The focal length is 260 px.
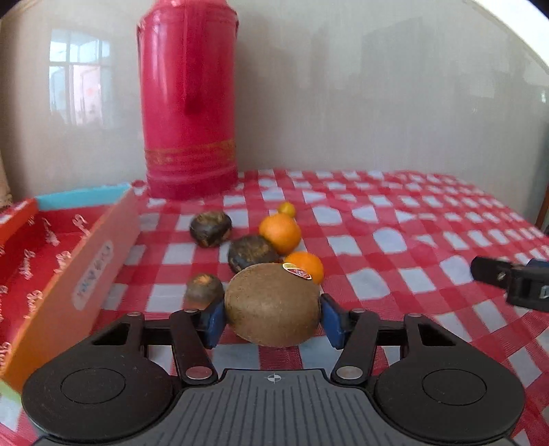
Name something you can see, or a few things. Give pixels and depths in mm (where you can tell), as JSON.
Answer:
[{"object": "small brown fruit", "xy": [202, 290], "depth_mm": 169}, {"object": "brown kiwi", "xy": [273, 304], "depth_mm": 121}, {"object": "tall red thermos", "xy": [189, 100], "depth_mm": 264}, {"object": "tiny kumquat", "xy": [287, 208]}, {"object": "red-lined box", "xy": [69, 247]}]

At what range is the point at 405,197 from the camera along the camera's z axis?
0.387m

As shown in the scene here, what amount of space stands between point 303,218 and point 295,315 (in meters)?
0.202

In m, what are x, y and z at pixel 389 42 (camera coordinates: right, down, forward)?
(0.242, -0.409, 0.379)

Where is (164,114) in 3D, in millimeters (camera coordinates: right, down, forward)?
(-143, -160, 287)

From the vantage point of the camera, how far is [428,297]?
19.1 cm

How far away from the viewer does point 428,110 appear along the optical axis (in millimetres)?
461

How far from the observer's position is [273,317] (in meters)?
0.119

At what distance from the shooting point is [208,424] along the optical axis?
42mm

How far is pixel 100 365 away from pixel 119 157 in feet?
1.669

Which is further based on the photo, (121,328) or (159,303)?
(159,303)

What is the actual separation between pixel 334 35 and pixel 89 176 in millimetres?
588

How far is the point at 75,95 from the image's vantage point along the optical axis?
1.151 feet

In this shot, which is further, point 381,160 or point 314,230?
point 381,160

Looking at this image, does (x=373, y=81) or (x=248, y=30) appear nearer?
(x=248, y=30)

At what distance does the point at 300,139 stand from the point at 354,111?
5.13 inches

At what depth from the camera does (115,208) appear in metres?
0.203

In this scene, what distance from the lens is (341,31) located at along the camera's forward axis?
36.8 cm
